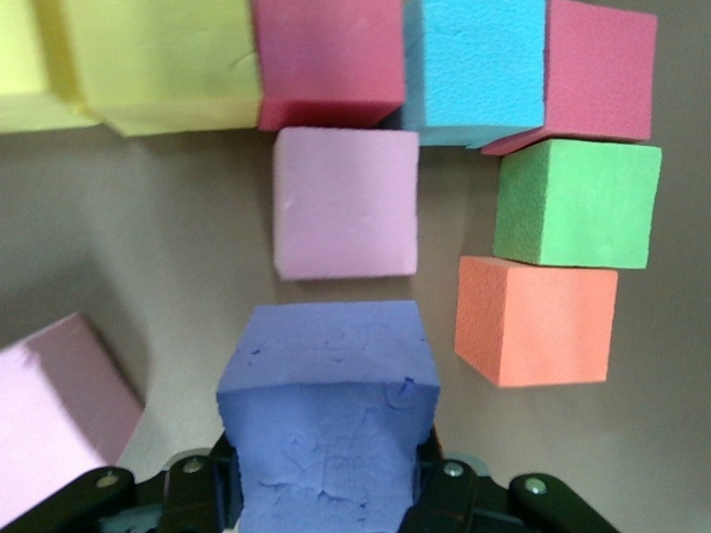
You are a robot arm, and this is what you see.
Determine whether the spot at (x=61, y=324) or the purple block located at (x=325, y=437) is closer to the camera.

the purple block located at (x=325, y=437)

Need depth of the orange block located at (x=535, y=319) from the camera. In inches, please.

8.5 in

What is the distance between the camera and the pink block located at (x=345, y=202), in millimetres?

188 mm

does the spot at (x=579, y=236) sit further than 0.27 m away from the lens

no

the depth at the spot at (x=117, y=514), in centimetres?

10.4 cm

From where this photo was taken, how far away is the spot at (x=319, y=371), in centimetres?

12.4 cm

